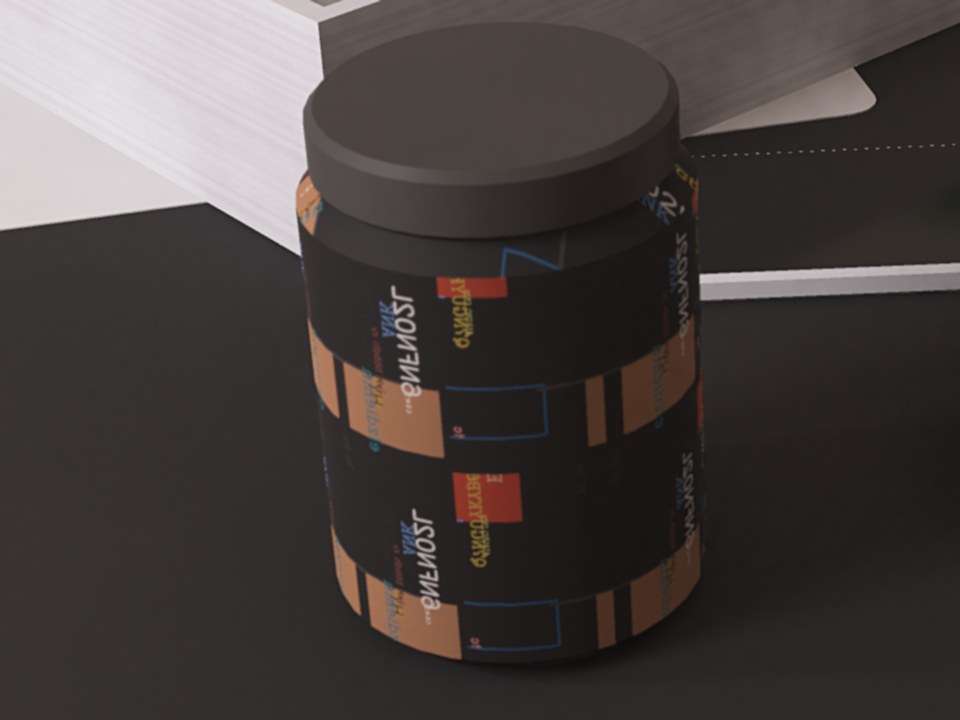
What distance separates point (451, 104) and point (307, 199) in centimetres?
3.5

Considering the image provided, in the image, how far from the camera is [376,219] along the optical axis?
48.2 centimetres

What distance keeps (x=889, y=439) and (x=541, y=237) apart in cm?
15.2

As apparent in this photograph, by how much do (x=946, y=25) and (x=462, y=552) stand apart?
1.181ft

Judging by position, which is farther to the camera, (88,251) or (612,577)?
(88,251)

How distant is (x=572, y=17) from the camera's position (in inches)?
27.52

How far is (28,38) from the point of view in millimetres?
785

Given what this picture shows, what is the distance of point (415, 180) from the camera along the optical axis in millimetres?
472

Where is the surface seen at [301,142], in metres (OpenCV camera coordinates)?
(-0.048, -0.058, 0.673)

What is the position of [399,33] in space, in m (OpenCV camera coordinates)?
(-0.021, -0.086, 0.662)

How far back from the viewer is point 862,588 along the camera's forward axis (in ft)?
1.791

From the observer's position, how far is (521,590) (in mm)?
512

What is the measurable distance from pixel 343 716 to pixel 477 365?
0.276 feet

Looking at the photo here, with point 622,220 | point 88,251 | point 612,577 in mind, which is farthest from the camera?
point 88,251

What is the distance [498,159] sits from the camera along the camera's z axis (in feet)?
1.555

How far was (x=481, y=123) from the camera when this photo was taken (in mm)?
488

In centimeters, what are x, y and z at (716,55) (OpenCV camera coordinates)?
(6.9, -8.9, 74.1)

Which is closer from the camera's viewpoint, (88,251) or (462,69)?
(462,69)

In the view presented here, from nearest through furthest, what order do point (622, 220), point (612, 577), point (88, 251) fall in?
point (622, 220), point (612, 577), point (88, 251)

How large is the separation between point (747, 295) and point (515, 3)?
0.339ft

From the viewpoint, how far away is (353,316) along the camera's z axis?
49.4 centimetres

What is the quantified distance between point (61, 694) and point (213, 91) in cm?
22.4

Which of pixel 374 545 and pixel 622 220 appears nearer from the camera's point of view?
pixel 622 220
